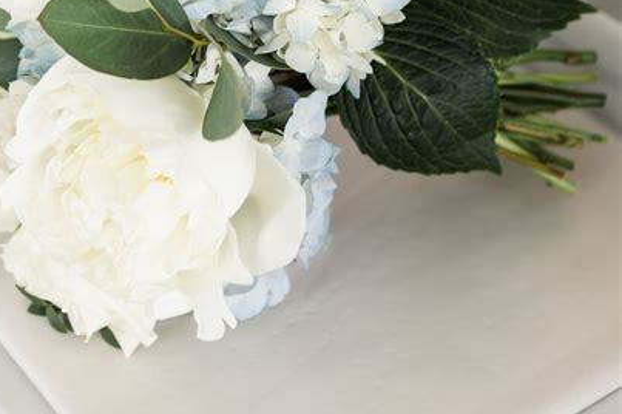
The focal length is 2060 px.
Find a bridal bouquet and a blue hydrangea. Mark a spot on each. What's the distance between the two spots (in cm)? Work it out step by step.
Bridal bouquet: pixel (215, 20), depth ≈ 80.8 cm
Blue hydrangea: pixel (317, 189), depth ≈ 83.3 cm
Difference across the image ≈ 8.0 cm
Depth difference = 83.3 - 80.8 = 2.5 cm
Straight-line distance = √(difference across the image² + depth difference²) = √(8.0² + 2.5²) = 8.4 cm
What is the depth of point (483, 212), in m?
0.932
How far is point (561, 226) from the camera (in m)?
0.919
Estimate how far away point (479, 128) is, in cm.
83.4
